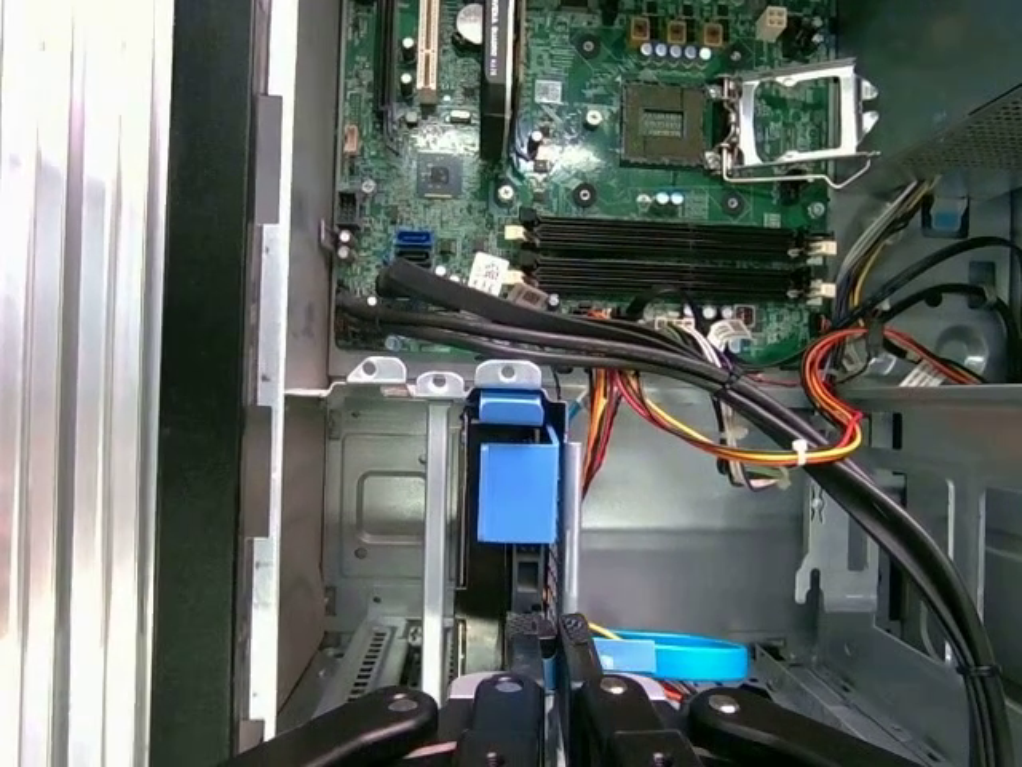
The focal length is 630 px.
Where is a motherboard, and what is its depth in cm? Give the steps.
Position in the image: (527, 144)
Edge pixels: (337, 172), (817, 181)
Size in the image = sqrt((817 - 337)**2 + (181 - 172)**2) = 480 px
Real size ~ 23.6 cm
Distance = focal length * real size / size in the image = 630 * 23.6 / 480 = 31.0 cm
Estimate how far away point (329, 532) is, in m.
0.313
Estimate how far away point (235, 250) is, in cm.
14.6
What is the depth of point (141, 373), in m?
0.315
